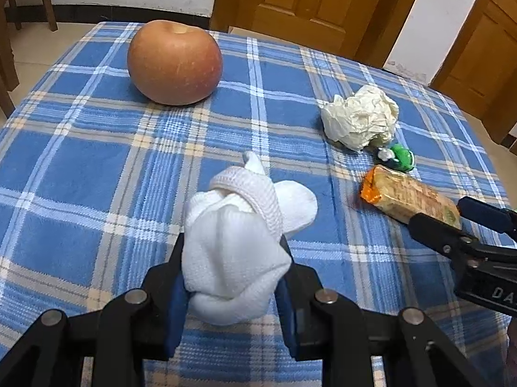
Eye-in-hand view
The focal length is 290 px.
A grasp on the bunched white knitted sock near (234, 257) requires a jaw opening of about 41 mm.
